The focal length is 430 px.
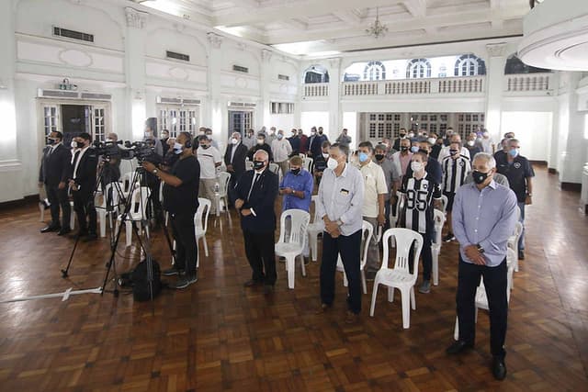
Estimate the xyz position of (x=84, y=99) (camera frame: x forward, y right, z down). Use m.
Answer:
(9.75, -4.76, -2.20)

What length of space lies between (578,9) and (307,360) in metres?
3.56

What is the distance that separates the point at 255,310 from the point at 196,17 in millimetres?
10273

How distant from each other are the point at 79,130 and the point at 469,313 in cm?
938

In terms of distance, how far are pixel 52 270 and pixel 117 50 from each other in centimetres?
695

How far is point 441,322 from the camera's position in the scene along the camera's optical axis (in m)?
3.79

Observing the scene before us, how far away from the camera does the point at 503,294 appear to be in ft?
9.84

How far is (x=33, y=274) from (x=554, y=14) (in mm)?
5999

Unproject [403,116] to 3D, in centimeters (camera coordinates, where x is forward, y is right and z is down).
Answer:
(1709, 439, -319)

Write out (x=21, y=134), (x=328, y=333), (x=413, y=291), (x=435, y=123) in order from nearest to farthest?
(x=328, y=333)
(x=413, y=291)
(x=21, y=134)
(x=435, y=123)

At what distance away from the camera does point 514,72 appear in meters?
15.0

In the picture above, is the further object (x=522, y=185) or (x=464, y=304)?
(x=522, y=185)

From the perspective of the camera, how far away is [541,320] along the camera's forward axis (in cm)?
380

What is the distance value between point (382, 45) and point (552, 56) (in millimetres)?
12057

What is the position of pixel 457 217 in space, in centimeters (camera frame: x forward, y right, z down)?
(315, 120, 16)

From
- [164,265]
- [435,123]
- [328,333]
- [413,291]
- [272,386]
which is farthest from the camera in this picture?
[435,123]

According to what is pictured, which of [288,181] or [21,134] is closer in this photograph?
[288,181]

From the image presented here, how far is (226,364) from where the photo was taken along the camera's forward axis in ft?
10.3

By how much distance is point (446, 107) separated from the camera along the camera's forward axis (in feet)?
51.0

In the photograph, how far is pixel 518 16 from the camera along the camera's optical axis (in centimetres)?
1185

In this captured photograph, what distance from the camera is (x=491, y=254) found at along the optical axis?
2.95m

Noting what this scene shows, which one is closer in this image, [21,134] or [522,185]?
[522,185]

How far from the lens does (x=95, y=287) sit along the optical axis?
179 inches
